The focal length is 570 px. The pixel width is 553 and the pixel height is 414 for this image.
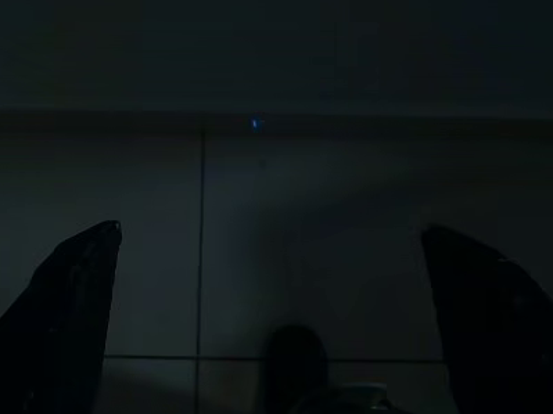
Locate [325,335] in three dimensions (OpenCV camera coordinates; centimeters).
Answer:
(5.0, 13.4, 60.1)

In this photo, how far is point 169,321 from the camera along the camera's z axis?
590mm

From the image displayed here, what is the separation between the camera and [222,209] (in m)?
0.609

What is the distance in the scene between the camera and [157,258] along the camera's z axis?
0.597 meters

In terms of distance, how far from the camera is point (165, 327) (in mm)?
589

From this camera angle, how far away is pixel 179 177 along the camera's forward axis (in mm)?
607

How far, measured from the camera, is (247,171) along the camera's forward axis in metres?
0.615

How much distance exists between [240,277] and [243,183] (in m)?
0.101

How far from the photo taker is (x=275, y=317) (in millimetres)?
600

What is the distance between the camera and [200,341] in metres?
0.590

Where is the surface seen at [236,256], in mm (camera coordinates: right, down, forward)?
(-43, 53, 605)

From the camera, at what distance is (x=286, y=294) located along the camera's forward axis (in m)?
0.605

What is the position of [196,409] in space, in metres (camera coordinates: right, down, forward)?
(-0.082, 0.206, 0.581)
